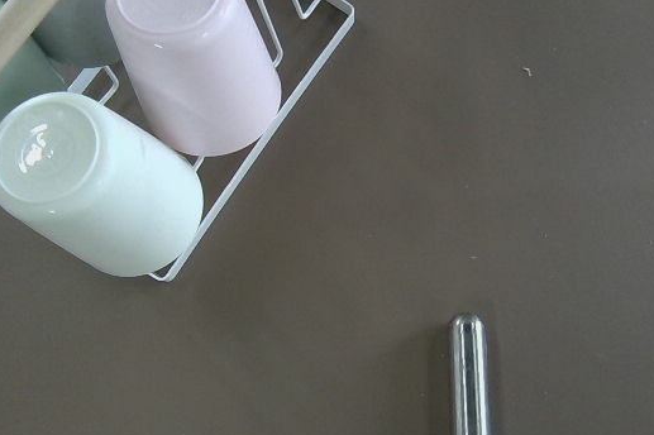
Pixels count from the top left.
The real-world width of the cup @ (74, 170) is close to 61 millimeters.
The longest measurement of the cup @ (74, 170) is around 100 millimeters.
Seen from the camera, the cup @ (74, 170) lies at a depth of 238 millimeters.
